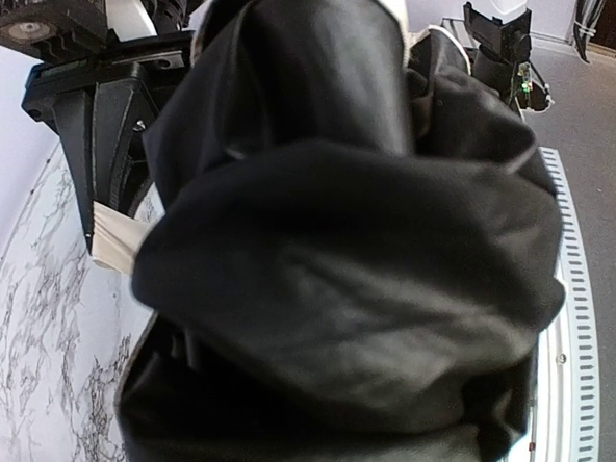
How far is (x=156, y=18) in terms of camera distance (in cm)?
16.2

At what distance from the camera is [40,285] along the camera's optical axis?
399mm

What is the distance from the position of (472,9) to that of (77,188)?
44.4 cm

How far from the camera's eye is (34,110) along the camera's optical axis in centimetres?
13.4

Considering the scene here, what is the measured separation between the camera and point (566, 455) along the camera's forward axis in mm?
227

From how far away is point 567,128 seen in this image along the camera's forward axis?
40.6cm

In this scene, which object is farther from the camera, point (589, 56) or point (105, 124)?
point (589, 56)

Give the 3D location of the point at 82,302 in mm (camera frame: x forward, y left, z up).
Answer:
(377, 286, -89)

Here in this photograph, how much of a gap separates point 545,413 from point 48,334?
0.582 meters

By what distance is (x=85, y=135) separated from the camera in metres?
0.133

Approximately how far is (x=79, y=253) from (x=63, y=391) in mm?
187

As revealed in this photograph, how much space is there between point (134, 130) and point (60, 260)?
39.0 cm

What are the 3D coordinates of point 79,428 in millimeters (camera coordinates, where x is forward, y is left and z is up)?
(301, 264, -224)

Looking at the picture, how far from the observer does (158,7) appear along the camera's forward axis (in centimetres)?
16.4

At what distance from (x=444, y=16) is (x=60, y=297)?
805 mm

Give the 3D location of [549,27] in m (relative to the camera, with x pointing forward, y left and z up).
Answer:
(0.509, -0.483, 0.413)

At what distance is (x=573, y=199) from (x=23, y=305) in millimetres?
763

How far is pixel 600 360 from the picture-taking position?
10.31 inches

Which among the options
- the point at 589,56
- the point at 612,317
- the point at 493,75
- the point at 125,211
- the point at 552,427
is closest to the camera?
the point at 125,211

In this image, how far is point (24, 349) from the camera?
355 mm

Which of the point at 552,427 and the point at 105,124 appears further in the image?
the point at 552,427

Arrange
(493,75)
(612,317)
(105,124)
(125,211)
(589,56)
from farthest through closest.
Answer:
(589,56) → (493,75) → (612,317) → (125,211) → (105,124)

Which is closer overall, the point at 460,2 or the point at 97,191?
the point at 97,191
